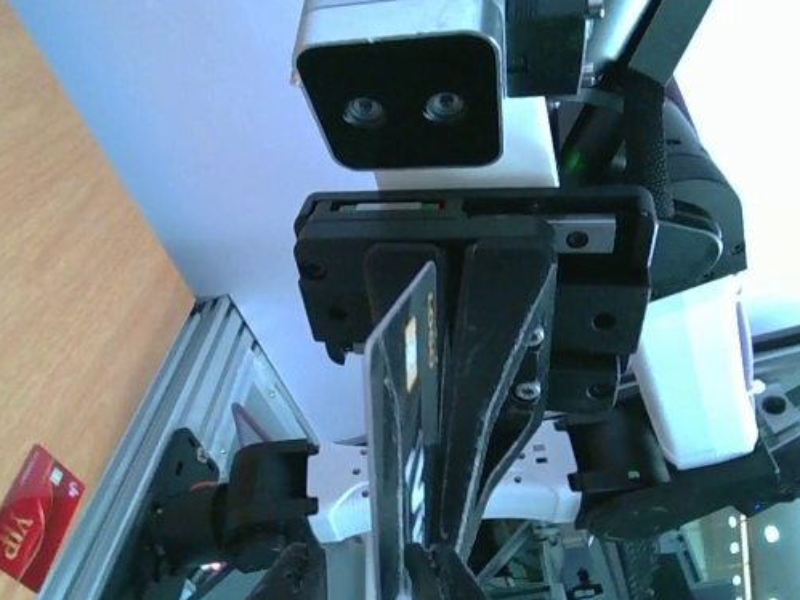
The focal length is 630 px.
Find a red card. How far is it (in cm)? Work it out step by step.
Pixel: (23, 541)
Opposite edges: (6, 573), (63, 465)
Apparent span = sqrt((63 - 6)^2 + (573 - 465)^2) = 122 px
Physical span: about 8.2 cm
Depth = focal length * physical span / apparent span = 630 * 8.2 / 122 = 42.3 cm
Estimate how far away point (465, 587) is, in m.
0.076
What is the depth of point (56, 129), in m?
0.537
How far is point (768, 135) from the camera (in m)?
0.606
